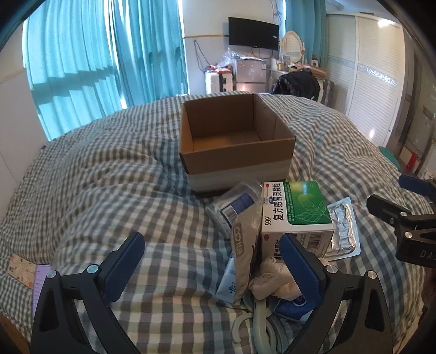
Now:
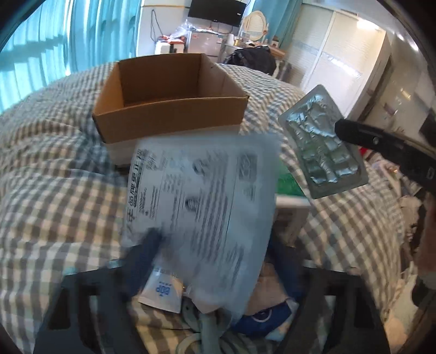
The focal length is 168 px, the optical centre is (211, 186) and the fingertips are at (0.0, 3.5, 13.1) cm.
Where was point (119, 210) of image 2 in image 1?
[199, 224]
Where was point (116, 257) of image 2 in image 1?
[200, 255]
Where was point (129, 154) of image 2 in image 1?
[206, 183]
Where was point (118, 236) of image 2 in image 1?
[199, 242]
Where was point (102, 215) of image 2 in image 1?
[186, 227]
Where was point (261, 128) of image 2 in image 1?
[309, 158]
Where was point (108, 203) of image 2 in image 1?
[190, 218]
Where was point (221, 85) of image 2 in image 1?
[274, 125]
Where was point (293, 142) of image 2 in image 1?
[337, 169]
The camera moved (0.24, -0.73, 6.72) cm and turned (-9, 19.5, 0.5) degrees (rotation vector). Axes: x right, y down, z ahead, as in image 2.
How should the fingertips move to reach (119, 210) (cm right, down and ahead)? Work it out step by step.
Same point in image 1: (199, 224)
Lens distortion: too large to triangulate
Estimated depth ≈ 17.0 cm
Right of the camera ≈ -10.5 cm
Down from the camera ≈ 2.7 cm
Offset = (right, down, depth) - fingertips = (-10.5, 2.7, 17.0) - (0.0, 3.5, 13.1) = (-10.5, -0.8, 3.9) cm
Between the fingers? no
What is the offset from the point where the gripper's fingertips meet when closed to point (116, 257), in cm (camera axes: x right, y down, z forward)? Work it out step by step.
Same point in image 1: (200, 255)
Lens distortion: too large to triangulate
Estimated depth ≈ 11.3 cm
Right of the camera ≈ -7.8 cm
Down from the camera ≈ 5.8 cm
Offset = (right, down, depth) - fingertips = (-7.8, 5.8, 11.3) - (0.0, 3.5, 13.1) = (-7.8, 2.3, -1.8) cm
Between the fingers? no
